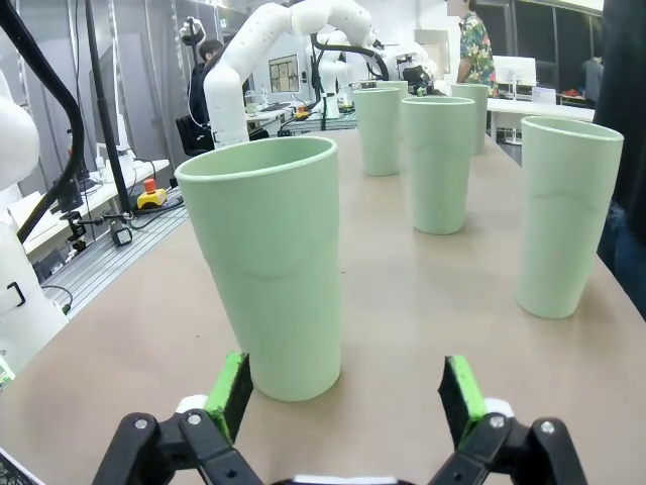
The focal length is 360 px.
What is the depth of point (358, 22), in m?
0.987
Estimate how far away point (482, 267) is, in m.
0.363
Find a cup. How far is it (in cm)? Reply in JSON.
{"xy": [260, 199], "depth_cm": 15.9}
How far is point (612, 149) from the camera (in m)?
0.186
